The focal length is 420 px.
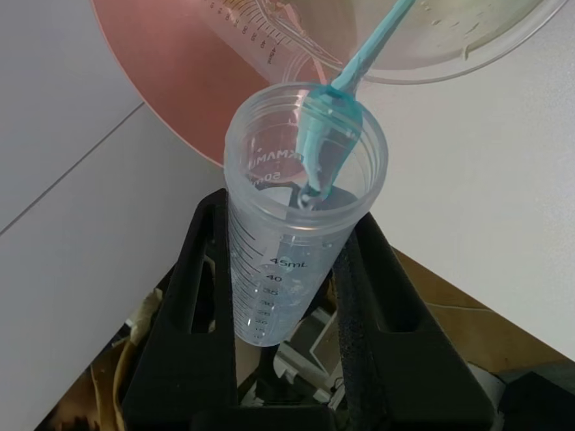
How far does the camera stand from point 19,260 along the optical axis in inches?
14.59

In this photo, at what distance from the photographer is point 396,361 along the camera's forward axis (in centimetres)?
7.4

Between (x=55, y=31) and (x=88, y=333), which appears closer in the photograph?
(x=55, y=31)

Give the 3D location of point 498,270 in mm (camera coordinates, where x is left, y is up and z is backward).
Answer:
(-155, -41, -328)

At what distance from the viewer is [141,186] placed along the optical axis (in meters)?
0.499

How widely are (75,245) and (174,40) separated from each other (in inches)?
11.01

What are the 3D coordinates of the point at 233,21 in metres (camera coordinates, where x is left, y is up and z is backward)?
(0.034, 0.121, -0.258)

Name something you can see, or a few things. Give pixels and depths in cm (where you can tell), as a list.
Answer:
- pink bowl (171, 71): 26.5 cm
- clear tube (255, 26)
- thin blue stream (373, 41)

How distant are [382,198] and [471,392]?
0.927 ft

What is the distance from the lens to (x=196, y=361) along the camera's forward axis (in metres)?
0.073

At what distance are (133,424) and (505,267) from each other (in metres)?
0.315

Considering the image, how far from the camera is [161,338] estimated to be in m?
0.076

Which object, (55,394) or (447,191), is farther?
(55,394)

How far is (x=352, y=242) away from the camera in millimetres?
106

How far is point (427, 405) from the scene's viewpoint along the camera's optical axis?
6.8cm

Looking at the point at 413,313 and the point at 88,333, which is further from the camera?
the point at 88,333

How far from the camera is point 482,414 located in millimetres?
67

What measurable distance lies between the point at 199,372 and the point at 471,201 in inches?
10.30
